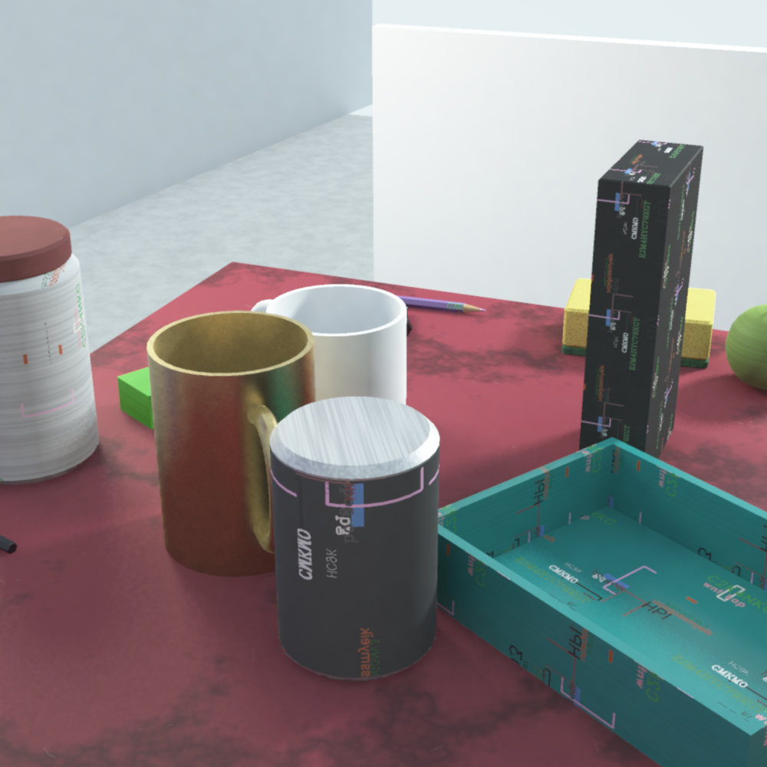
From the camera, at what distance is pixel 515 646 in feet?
1.871

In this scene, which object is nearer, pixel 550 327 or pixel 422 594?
pixel 422 594

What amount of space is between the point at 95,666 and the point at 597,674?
0.742 ft

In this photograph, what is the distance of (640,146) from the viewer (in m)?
0.708

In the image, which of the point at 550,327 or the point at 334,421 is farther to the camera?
the point at 550,327

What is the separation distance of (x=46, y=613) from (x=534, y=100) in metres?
0.833

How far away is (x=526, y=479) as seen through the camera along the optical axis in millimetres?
642

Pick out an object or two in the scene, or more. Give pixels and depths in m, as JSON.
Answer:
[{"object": "mug", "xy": [224, 432], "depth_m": 0.602}]

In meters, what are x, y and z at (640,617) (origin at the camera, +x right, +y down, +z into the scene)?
(0.123, 0.112, 0.599)

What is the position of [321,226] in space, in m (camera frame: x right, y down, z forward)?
(-0.208, -0.528, 4.217)

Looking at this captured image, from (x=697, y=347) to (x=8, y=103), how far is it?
3397mm

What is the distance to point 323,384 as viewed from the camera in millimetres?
734

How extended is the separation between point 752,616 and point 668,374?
17.5 centimetres

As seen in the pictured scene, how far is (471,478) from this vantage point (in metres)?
0.729

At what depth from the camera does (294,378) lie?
0.608m

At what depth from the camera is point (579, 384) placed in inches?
33.27

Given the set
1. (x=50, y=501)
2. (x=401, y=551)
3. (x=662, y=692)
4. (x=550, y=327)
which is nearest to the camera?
(x=662, y=692)

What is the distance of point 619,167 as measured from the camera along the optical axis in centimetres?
66.7
